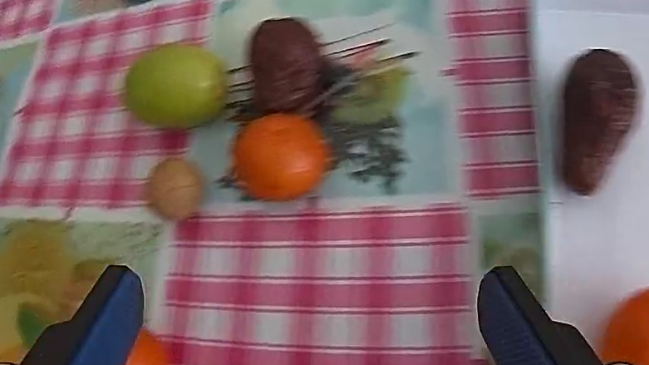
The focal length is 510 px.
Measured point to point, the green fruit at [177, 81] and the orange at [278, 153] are 6cm apart.
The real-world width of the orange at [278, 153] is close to 4cm.
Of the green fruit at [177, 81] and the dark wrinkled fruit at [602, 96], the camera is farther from the green fruit.
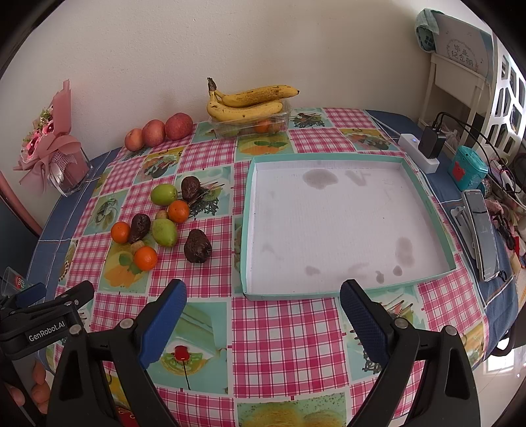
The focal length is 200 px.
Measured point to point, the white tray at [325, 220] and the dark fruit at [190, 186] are 22cm apart.
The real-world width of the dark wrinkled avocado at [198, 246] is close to 4cm.
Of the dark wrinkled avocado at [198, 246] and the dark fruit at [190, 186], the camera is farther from the dark fruit.
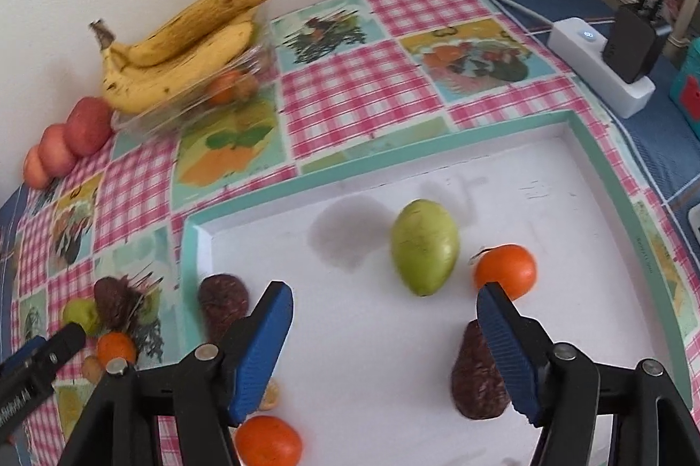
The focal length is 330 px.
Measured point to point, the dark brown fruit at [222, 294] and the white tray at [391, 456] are 14cm apart.
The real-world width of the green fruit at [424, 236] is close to 4cm.
